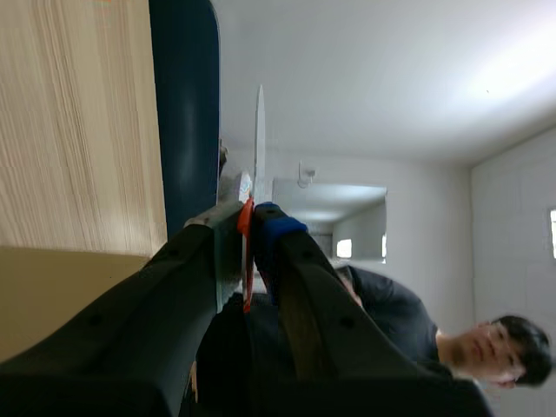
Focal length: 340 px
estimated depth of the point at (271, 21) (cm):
137
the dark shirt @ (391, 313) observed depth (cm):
101
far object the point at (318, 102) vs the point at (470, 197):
point at (470, 197)
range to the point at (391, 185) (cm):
280
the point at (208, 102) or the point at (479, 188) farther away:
point at (479, 188)
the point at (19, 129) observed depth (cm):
23
